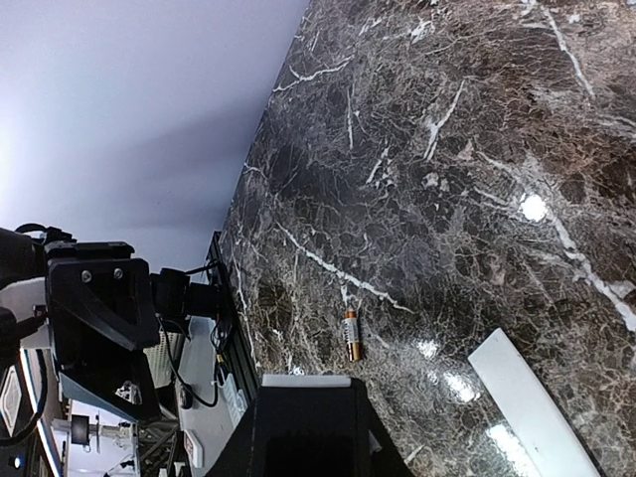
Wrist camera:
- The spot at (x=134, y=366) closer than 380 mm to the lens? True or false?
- True
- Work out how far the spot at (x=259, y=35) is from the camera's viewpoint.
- About 59.9 cm
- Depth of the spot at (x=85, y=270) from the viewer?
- About 16.9 cm
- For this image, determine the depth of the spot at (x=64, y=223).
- About 63.1 cm
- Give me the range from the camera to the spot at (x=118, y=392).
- About 16.7 cm
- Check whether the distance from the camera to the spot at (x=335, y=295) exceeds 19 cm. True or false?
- True
